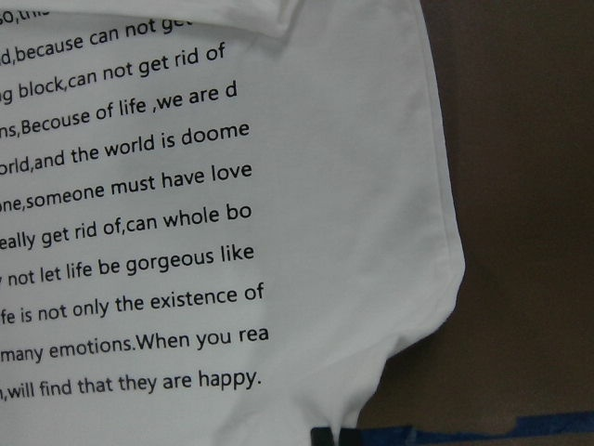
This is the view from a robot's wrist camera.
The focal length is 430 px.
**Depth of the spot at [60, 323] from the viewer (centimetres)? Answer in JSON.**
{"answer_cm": 25.2}

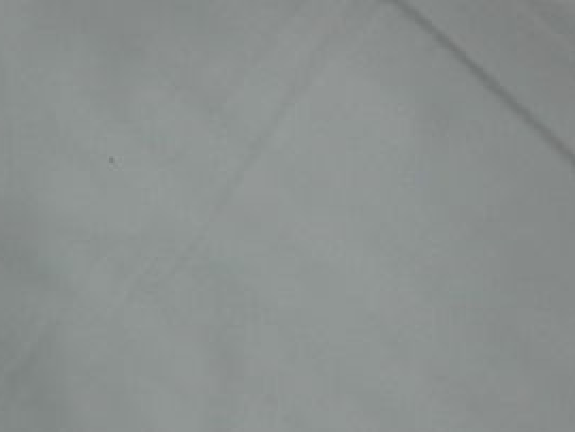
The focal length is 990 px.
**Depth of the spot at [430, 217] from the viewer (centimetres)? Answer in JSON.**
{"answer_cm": 32.2}

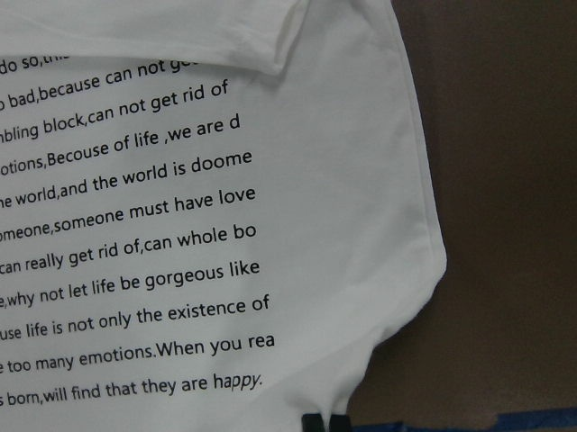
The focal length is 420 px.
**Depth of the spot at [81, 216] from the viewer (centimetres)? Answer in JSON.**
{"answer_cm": 27.5}

